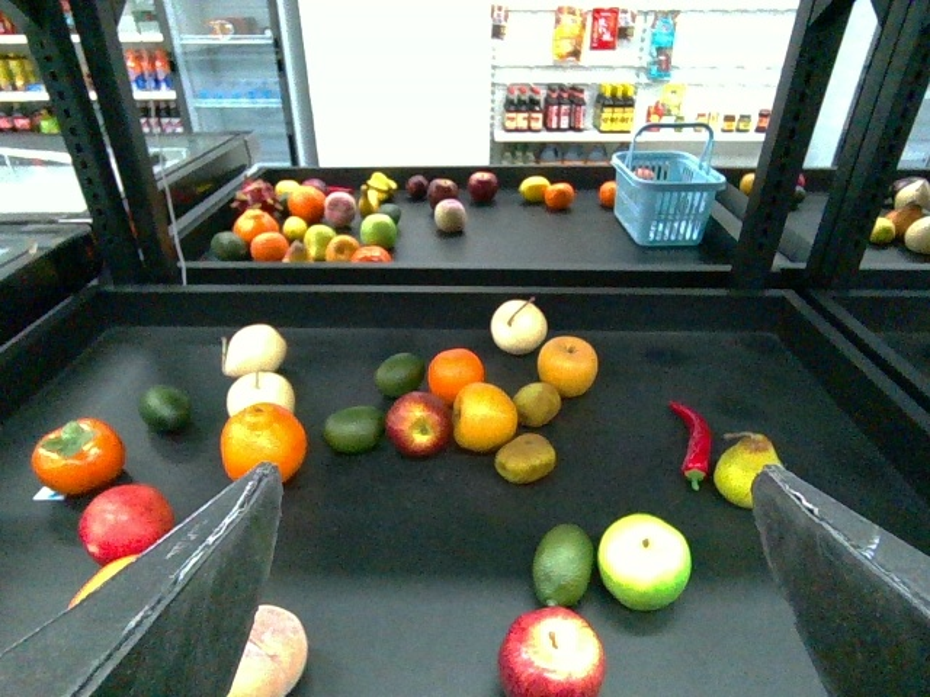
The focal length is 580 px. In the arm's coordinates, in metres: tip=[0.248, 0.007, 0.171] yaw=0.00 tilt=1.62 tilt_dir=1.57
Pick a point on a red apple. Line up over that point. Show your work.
Red apple: pixel (550, 654)
Going straight down, the gripper lands: below the picture
Error right in the picture ~ 0.047 m
Error up in the picture ~ 0.204 m
Picture right, in the arm's axes = (cos(yaw), sin(yaw)) = (cos(0.00), sin(0.00)) = (1.000, 0.000)
Picture up, in the arm's axes = (-sin(yaw), cos(yaw)) = (0.000, 1.000)
Move = error right * picture right + error up * picture up = 0.047 * (1.000, 0.000) + 0.204 * (0.000, 1.000) = (0.047, 0.204) m
New position = tip + move = (0.248, 0.007) + (0.047, 0.204) = (0.295, 0.211) m
Distance to move = sqrt(0.047**2 + 0.204**2) = 0.209 m
Lined up before moving (within 0.02 m)? 0.209 >= 0.02, so no
